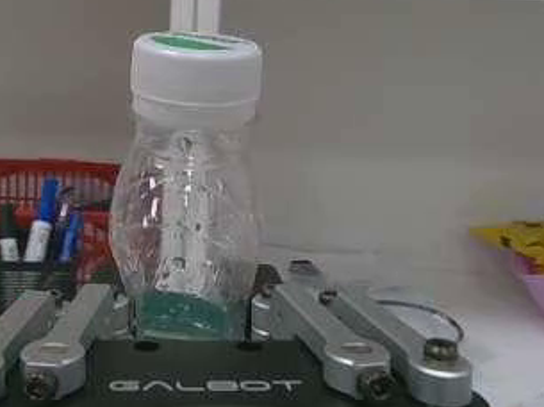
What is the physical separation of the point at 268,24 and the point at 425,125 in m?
0.219

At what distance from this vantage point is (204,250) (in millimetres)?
176

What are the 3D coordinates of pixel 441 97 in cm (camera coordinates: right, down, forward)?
(19.2, -12.4, 83.8)

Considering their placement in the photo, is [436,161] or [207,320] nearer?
[207,320]

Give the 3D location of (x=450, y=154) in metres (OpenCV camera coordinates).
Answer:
(0.205, -0.060, 0.862)

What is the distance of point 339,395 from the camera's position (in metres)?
0.138

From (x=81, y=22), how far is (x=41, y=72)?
74 mm

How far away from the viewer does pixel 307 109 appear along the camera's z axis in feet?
2.707

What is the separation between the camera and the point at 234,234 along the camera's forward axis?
0.588ft

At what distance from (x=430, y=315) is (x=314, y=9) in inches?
13.58

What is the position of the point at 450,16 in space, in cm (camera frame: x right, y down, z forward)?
(19.9, -21.1, 80.8)

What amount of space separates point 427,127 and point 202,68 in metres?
0.713

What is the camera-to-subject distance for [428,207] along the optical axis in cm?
88.0

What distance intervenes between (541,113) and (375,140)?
0.190 meters

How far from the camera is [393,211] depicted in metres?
0.878

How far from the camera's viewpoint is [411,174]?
2.837 feet

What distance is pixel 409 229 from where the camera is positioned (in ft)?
2.909

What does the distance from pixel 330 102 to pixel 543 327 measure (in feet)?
1.046

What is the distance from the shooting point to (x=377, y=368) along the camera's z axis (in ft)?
0.443
